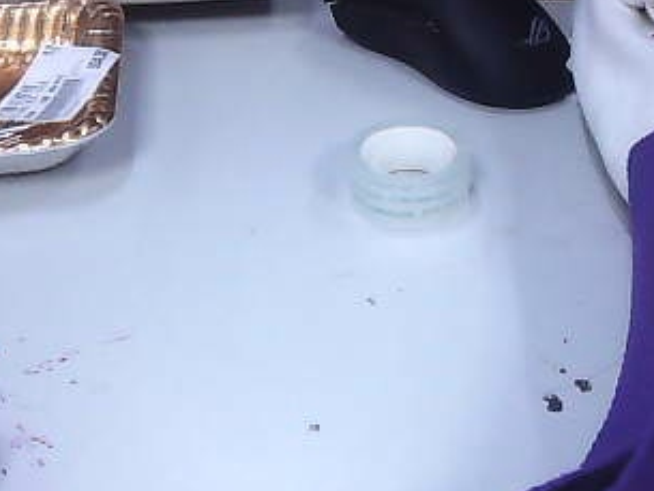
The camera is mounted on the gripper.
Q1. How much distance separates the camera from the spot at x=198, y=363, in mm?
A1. 302 millimetres

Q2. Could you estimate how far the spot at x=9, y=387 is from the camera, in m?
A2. 0.298 metres

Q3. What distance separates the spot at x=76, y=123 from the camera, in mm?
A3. 373 millimetres

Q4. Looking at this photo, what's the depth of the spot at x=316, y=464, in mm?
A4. 268 millimetres

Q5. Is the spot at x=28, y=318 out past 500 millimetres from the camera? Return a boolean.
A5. false

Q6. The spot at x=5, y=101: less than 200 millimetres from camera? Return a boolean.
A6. false

